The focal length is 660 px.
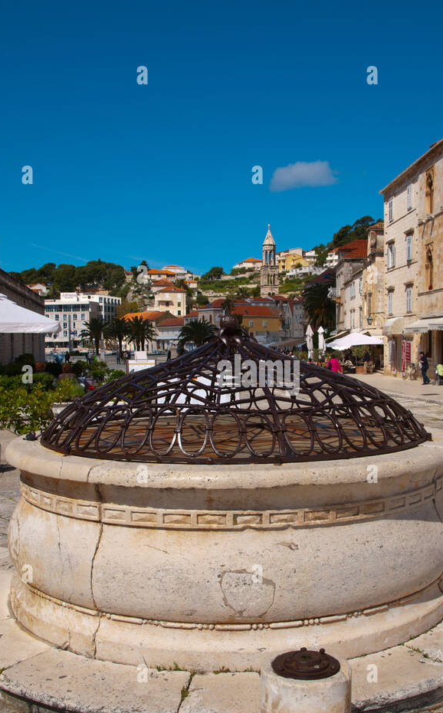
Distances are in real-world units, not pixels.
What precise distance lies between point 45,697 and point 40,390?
8841 mm

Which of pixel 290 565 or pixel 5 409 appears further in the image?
pixel 5 409

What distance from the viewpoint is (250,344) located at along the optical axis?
15.6 ft

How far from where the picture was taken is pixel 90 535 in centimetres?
360

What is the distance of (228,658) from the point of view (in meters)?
3.27

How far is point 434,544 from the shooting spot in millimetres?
3855

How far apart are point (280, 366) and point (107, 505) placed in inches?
62.2

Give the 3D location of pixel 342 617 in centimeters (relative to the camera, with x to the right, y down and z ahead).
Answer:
(66, 141, 343)

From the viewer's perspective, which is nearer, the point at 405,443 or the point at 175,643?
the point at 175,643

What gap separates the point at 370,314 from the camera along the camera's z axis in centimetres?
4242

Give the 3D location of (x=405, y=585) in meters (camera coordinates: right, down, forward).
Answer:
(1.06, 1.31, 3.64)

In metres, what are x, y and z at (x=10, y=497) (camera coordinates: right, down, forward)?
(-2.65, 1.78, 8.31)

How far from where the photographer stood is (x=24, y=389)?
11.6 metres

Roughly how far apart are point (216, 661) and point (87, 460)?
1314mm

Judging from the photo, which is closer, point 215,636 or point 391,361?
point 215,636

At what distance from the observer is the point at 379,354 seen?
44.0 meters

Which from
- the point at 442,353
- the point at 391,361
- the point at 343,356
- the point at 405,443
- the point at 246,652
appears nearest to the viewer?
the point at 246,652

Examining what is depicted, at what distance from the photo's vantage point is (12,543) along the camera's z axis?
427 cm

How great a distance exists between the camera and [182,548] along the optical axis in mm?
3358

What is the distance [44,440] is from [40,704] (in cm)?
181

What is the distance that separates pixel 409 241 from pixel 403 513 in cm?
3354

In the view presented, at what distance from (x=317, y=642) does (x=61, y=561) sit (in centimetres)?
149

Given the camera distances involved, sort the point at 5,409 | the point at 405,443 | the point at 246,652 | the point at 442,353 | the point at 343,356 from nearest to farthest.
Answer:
the point at 246,652 → the point at 405,443 → the point at 5,409 → the point at 442,353 → the point at 343,356
